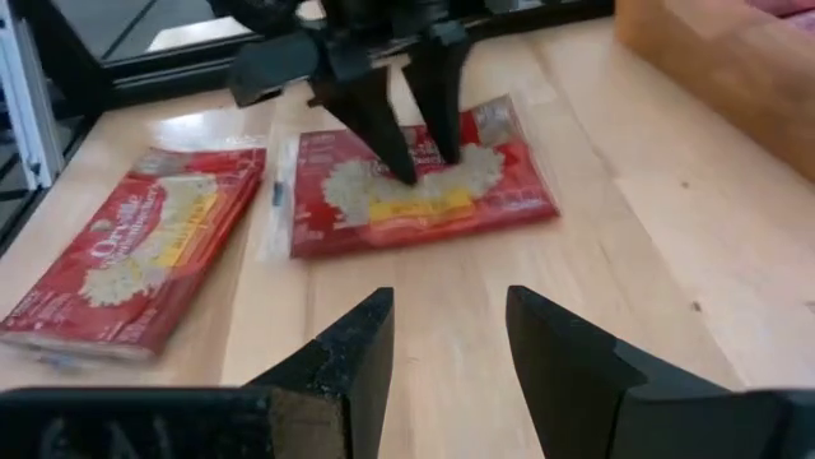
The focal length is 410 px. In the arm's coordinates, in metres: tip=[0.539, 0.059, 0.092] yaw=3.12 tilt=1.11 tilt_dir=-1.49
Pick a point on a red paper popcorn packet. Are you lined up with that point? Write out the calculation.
Red paper popcorn packet: pixel (103, 307)
Where the gripper would land if lowered straight down: (473, 414)
Error right in the image ≈ -0.193 m
Error up in the image ≈ 0.057 m
Image right, in the arm's axes = (cos(yaw), sin(yaw)) = (cos(3.12), sin(3.12)) = (-1.000, 0.022)
Image up, in the arm's axes = (-sin(yaw), cos(yaw)) = (-0.022, -1.000)
Move = error right · image right + error up · image up = -0.193 · (-1.000, 0.022) + 0.057 · (-0.022, -1.000) = (0.192, -0.061) m
Target = tip + move = (0.539, 0.059) + (0.192, -0.061) = (0.731, -0.002) m
Length of the move = √(0.192² + (-0.061)²) = 0.201 m
Lined up (within 0.02 m)? 0.201 ≥ 0.02, so no
